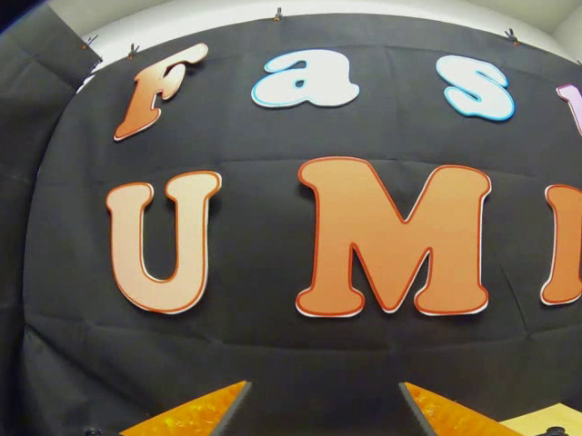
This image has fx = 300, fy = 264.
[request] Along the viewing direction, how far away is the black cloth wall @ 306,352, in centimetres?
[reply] 50.5 centimetres
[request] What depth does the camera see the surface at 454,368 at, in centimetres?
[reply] 45.9 centimetres
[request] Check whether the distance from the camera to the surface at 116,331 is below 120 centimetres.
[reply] Yep
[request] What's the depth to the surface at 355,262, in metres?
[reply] 0.505 metres
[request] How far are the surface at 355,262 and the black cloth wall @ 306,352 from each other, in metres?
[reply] 0.223 metres
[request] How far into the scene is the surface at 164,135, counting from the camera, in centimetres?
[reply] 64.1 centimetres
